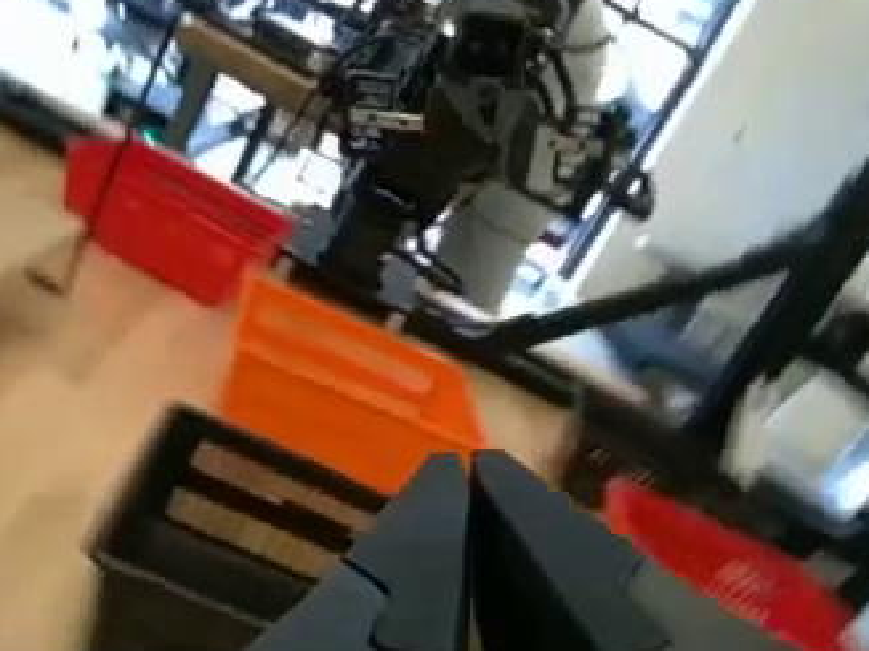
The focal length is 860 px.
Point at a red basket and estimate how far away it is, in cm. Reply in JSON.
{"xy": [184, 227], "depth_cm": 59.2}
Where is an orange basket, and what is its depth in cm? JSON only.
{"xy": [386, 413], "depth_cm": 47.1}
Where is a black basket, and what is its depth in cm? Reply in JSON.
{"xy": [184, 561], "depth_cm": 36.2}
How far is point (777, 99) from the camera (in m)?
3.678
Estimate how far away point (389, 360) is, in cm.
58.6
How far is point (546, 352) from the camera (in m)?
0.837
